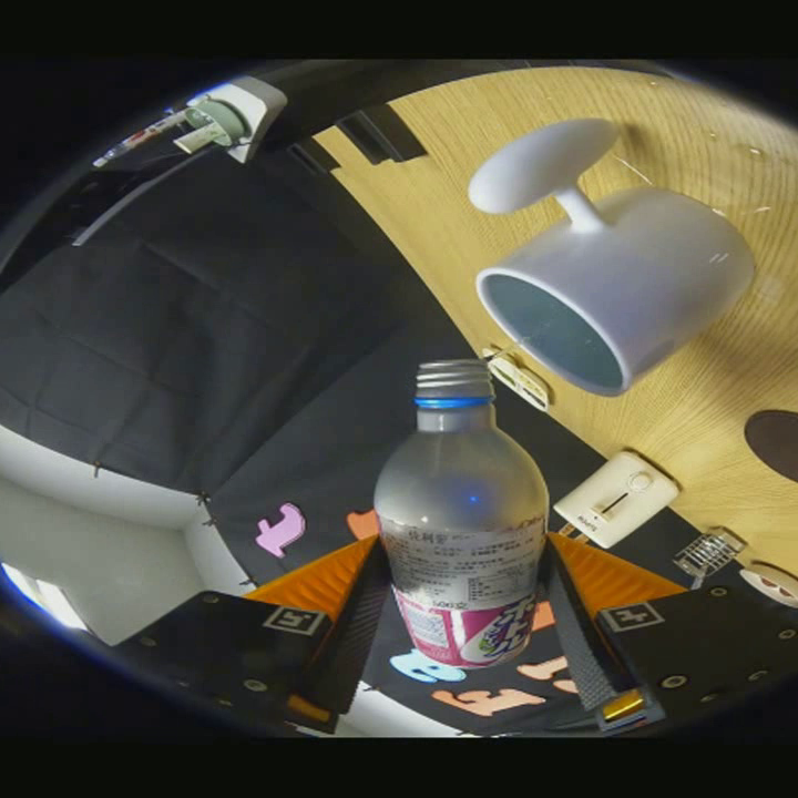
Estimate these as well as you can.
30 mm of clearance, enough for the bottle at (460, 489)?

no

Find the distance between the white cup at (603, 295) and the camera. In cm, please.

9.0

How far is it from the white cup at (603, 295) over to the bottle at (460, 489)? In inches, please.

3.0

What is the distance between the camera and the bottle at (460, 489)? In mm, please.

105

